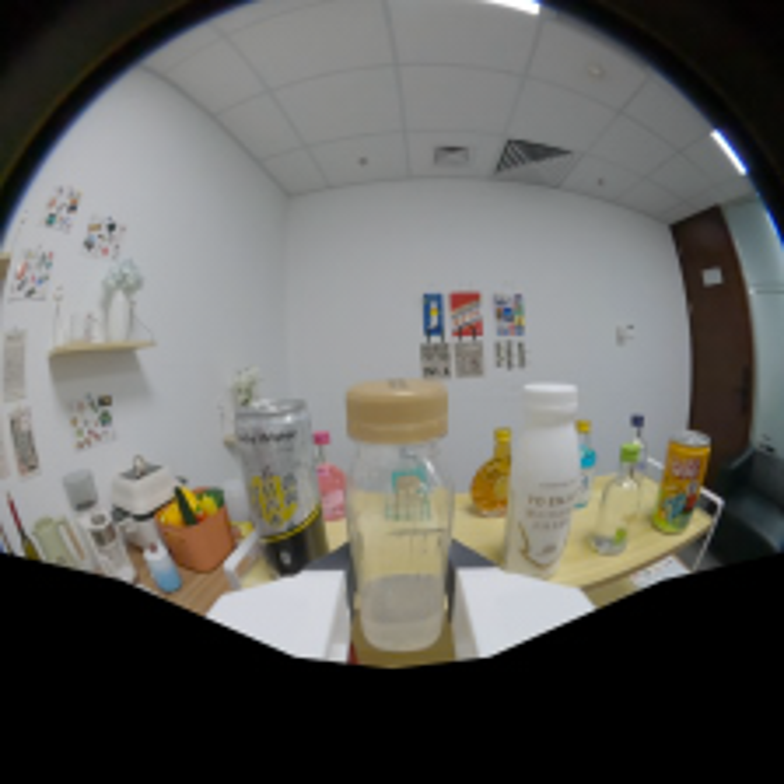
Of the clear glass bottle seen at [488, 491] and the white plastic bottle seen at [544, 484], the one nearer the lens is the white plastic bottle.
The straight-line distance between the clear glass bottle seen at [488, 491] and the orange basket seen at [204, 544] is 67.3 centimeters.
